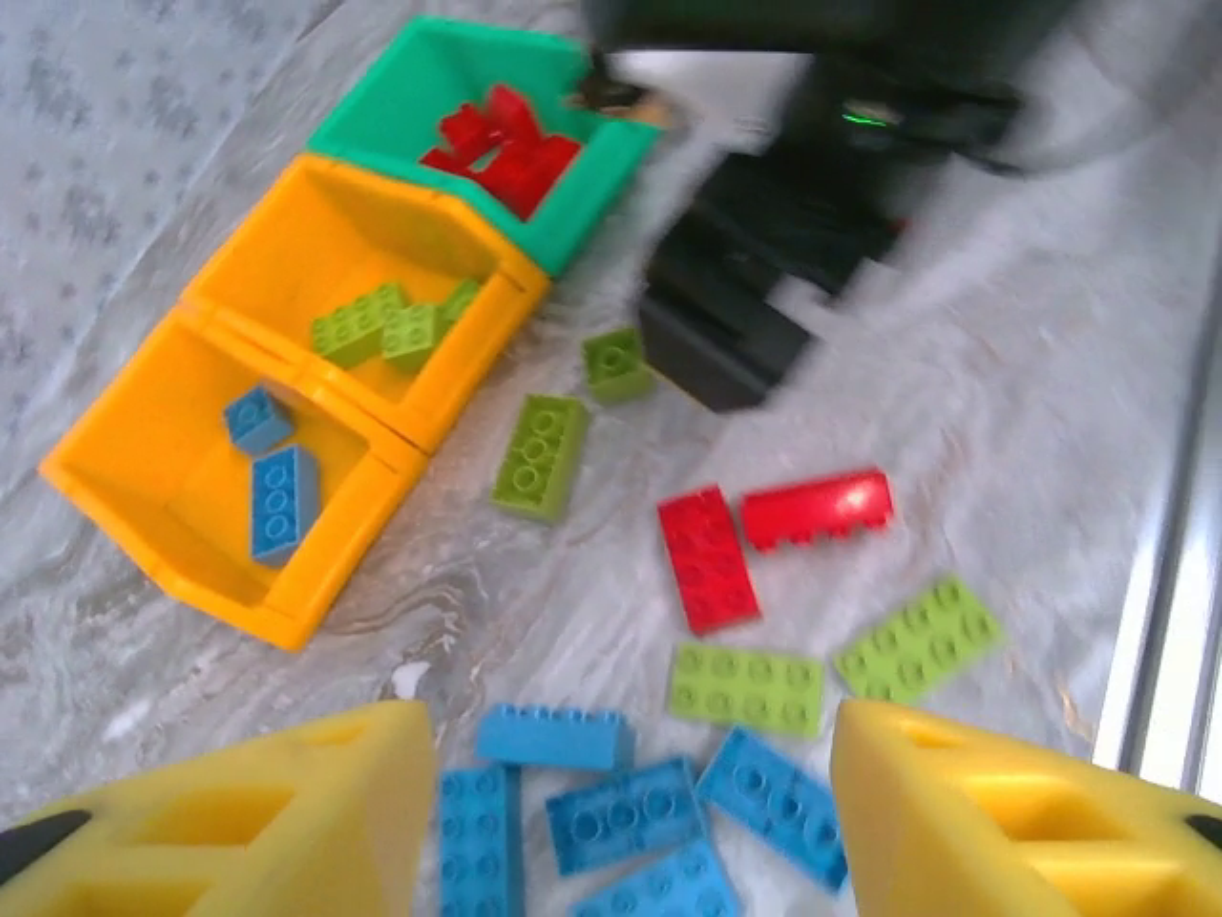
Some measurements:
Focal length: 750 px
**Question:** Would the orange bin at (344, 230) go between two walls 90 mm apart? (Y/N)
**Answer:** N.

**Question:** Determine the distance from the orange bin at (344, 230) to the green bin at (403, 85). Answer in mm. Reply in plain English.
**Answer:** Around 102 mm.

